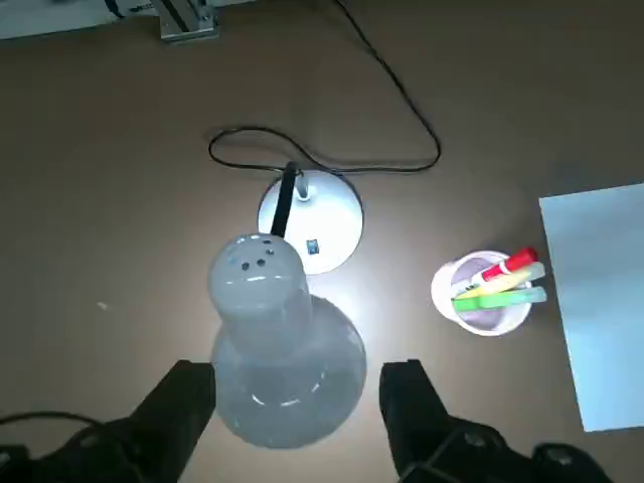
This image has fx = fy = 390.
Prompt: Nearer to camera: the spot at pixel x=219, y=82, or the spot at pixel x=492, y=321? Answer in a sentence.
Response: That would be the spot at pixel x=492, y=321.

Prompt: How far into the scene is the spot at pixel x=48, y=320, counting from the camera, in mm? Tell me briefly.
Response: Close to 537 mm.

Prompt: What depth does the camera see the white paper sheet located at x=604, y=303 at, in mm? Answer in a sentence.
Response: I'd say 488 mm.

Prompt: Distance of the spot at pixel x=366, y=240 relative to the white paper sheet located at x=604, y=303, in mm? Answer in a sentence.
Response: I get 310 mm.

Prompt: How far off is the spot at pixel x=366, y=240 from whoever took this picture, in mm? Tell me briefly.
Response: Around 517 mm.

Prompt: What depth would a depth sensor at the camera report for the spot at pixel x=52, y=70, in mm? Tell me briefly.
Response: Looks like 572 mm.

